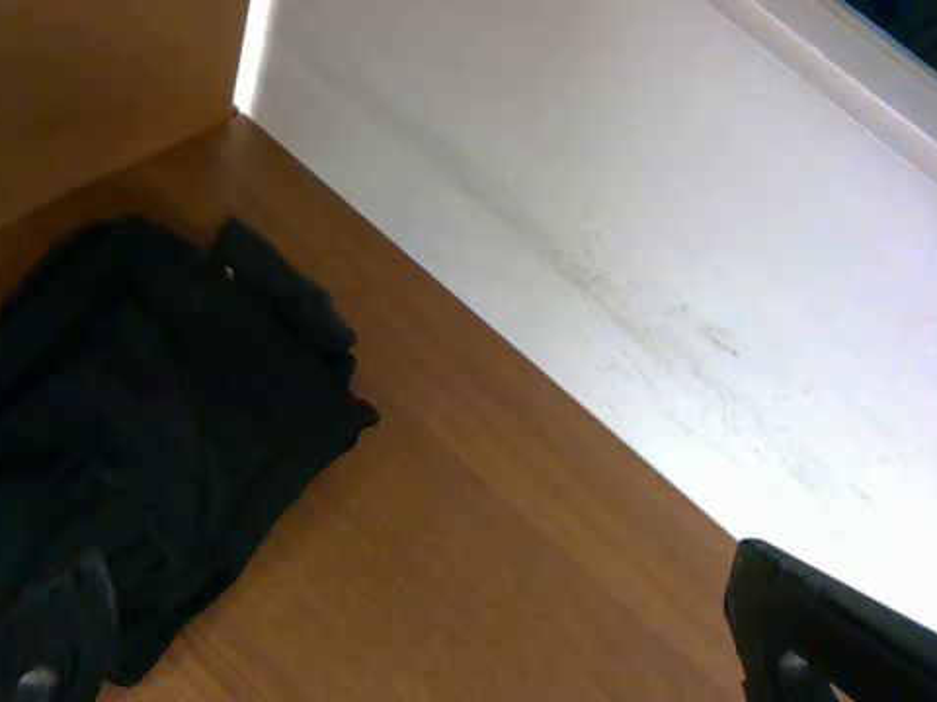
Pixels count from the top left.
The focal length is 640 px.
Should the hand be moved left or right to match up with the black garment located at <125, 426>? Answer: left
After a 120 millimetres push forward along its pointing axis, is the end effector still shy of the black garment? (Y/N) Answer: Y
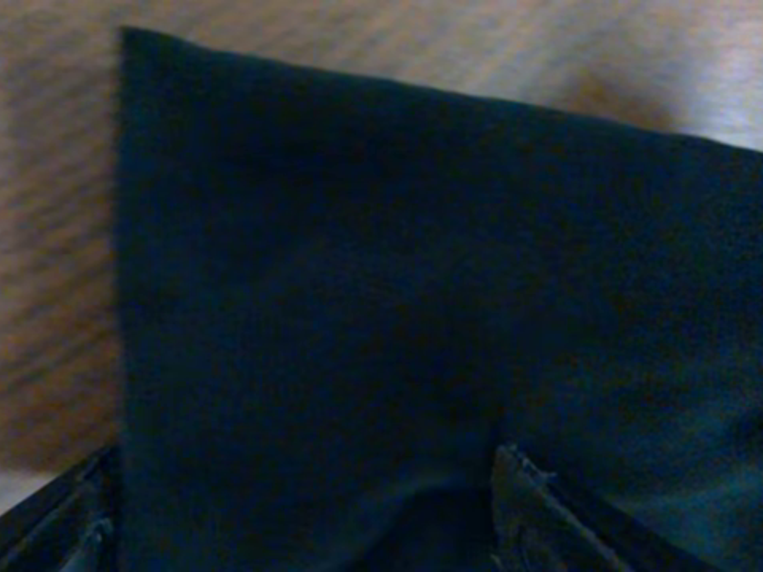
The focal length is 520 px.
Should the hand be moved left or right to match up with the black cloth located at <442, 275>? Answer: right
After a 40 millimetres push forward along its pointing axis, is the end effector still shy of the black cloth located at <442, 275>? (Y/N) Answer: N
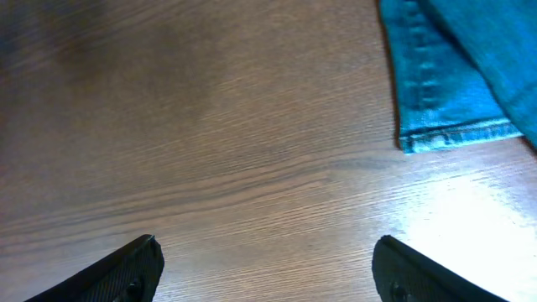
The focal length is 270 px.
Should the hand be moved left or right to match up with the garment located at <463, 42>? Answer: right
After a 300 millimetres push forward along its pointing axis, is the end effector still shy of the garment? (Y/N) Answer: N
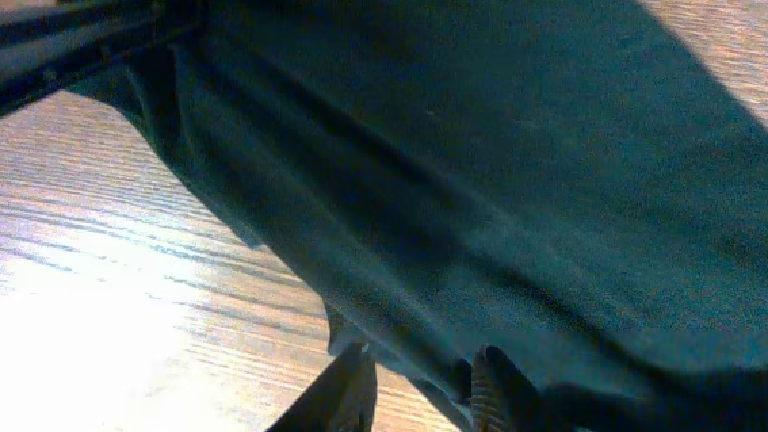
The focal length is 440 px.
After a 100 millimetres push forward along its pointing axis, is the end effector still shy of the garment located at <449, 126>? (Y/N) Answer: N
